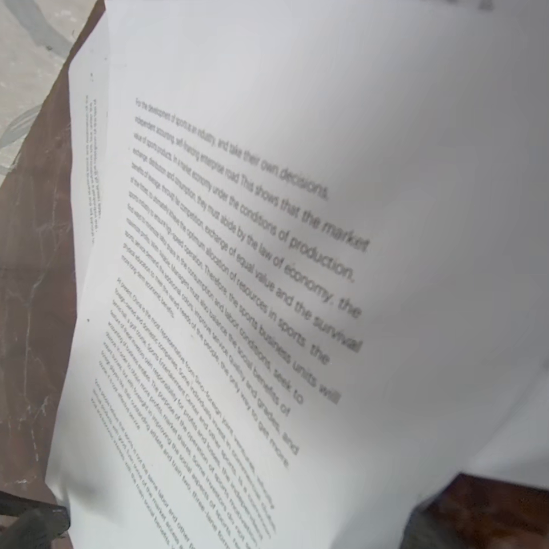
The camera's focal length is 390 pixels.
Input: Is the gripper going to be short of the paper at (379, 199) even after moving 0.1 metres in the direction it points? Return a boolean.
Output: False
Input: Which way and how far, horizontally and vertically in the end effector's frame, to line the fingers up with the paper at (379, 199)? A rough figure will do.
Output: Right by 0.04 metres, up by 0.07 metres
